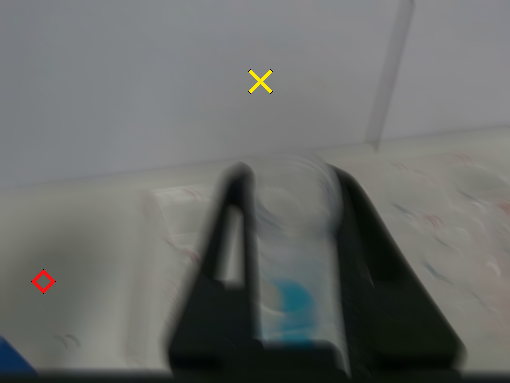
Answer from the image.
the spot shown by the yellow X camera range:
24.4 cm.
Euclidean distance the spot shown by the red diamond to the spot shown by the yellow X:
20.6 cm.
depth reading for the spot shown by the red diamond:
23.8 cm.
